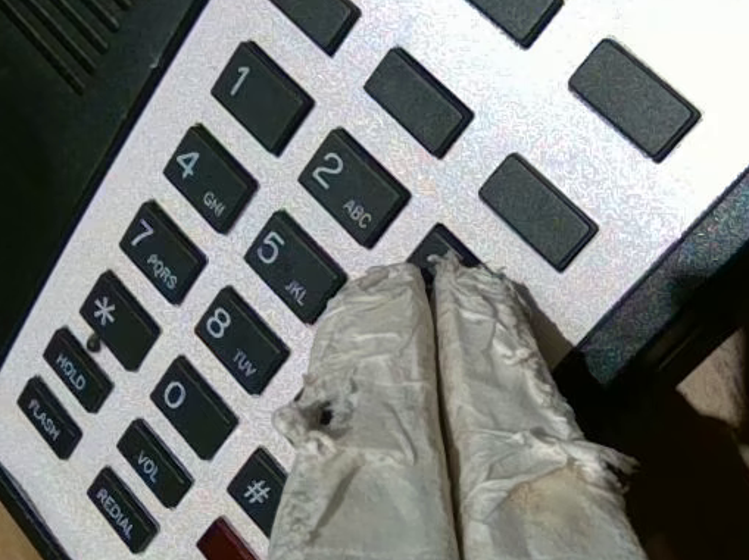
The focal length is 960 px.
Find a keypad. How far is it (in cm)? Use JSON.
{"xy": [350, 184], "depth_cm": 13.0}
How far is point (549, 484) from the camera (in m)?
0.088
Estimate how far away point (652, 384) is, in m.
0.117
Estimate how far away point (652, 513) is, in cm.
15.9
